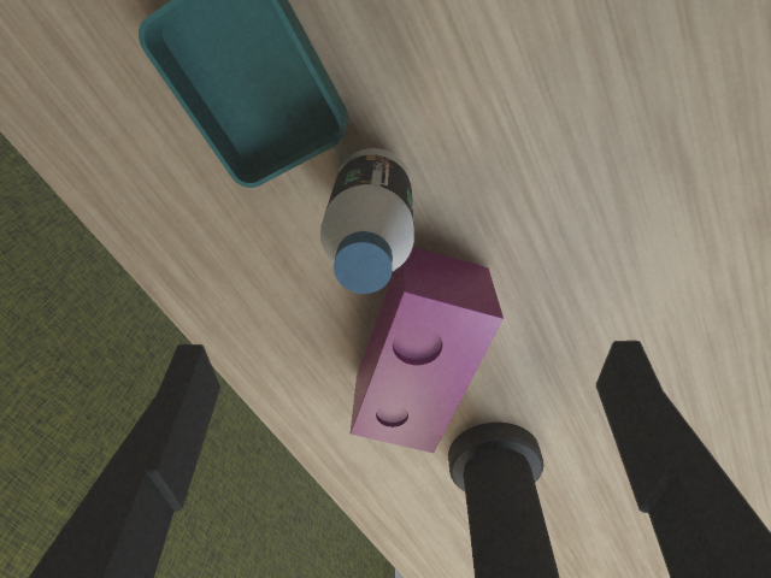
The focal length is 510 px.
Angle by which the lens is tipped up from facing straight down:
32 degrees
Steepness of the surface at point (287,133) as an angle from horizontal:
0 degrees
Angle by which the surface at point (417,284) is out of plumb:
0 degrees
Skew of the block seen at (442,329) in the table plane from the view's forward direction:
14 degrees
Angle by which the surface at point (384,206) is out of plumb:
30 degrees
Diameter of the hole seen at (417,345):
3 cm
